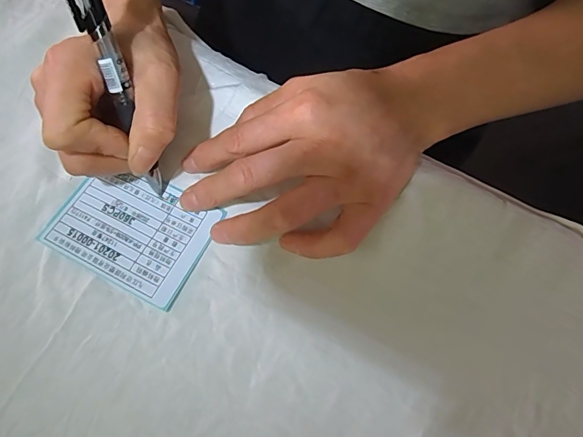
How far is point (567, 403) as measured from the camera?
0.700ft

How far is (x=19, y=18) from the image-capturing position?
28.3 cm

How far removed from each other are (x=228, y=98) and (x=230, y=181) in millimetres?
78

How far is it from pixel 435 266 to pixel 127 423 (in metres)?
0.167

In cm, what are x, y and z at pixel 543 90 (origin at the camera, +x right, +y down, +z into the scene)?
(14.0, -7.2, 24.5)

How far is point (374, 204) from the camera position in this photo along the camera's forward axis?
0.224m

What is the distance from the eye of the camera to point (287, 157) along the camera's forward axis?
0.209 m

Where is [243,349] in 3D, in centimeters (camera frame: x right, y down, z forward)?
(-2.4, 6.3, 21.5)

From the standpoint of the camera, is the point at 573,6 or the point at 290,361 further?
the point at 573,6

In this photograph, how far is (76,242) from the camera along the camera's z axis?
0.739 feet

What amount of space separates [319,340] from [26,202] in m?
0.177

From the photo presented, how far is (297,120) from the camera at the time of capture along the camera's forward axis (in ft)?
0.689

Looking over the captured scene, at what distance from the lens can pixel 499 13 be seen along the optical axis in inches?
12.77

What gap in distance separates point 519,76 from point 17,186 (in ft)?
0.946

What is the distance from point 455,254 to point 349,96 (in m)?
0.100

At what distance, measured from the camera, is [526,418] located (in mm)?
211

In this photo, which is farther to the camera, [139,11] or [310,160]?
[139,11]

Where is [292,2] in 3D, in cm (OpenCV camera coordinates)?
(0.1, -19.0, 35.9)

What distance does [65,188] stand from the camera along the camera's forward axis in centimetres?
23.6

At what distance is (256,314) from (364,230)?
69mm
